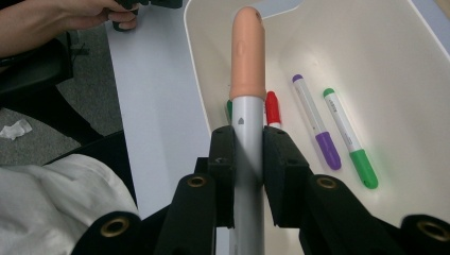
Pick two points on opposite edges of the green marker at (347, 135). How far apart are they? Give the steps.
Actual size: about 13.4 cm
Edge pixels: (324, 89), (374, 188)
Size in the image = sqrt((374 - 324)^2 + (188 - 89)^2) = 111 px
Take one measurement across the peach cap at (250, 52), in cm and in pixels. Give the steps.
Actual size: about 1.5 cm
Edge pixels: (232, 53), (265, 52)
Size in the image = sqrt((265 - 232)^2 + (53 - 52)^2) = 33 px
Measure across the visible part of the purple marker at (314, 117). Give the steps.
Actual size: about 13.2 cm
Edge pixels: (295, 75), (337, 168)
Size in the image = sqrt((337 - 295)^2 + (168 - 75)^2) = 102 px
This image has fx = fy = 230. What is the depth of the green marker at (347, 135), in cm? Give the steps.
Depth = focal length * actual size / size in the image = 230 * 13.4 / 111 = 27.8 cm
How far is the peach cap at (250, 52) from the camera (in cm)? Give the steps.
Depth = focal length * actual size / size in the image = 230 * 1.5 / 33 = 10.5 cm
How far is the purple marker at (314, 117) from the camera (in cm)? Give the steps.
Depth = focal length * actual size / size in the image = 230 * 13.2 / 102 = 29.8 cm
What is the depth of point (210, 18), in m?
0.24
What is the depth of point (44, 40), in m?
0.35
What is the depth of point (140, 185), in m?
0.32
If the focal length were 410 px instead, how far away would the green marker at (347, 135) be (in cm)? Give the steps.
Depth = focal length * actual size / size in the image = 410 * 13.4 / 111 = 49.5 cm
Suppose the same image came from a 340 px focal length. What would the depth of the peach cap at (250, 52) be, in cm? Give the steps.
Depth = focal length * actual size / size in the image = 340 * 1.5 / 33 = 15.5 cm
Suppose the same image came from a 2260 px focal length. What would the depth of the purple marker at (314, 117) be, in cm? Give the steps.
Depth = focal length * actual size / size in the image = 2260 * 13.2 / 102 = 292.5 cm
